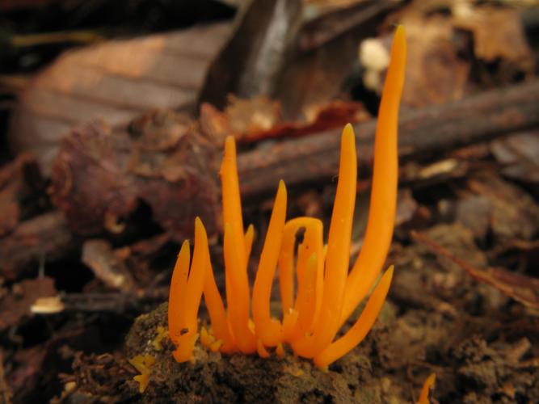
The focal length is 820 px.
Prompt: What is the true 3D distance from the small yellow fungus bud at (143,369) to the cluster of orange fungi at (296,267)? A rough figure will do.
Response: They're about 0.03 m apart.

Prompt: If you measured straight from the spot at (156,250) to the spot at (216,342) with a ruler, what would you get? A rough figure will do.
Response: Close to 0.04 m.

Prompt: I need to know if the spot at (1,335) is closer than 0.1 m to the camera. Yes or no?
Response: No.

